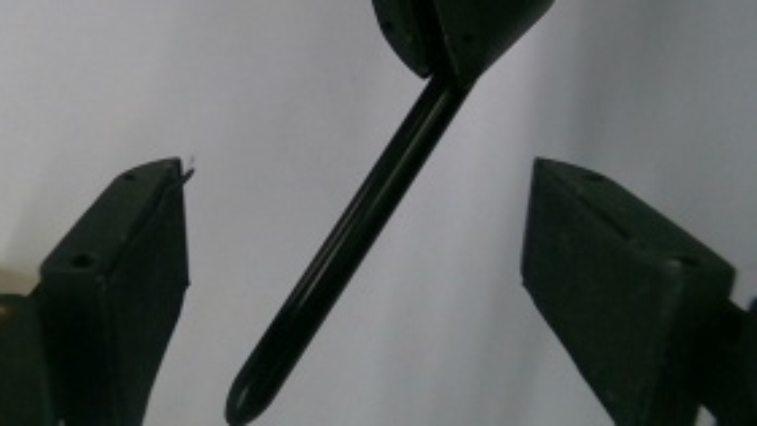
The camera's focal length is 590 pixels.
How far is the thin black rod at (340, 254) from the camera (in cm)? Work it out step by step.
Physical size ≈ 6.9 cm
Opposite edges: (231, 425), (448, 87)
Apparent size = √((448 − 231)² + (425 − 87)²) = 402 px
Distance from the camera = focal length × physical size / apparent size = 590 × 6.9 / 402 = 10.1 cm
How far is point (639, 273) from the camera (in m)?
0.07
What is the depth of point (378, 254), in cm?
18.9
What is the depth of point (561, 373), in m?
0.15
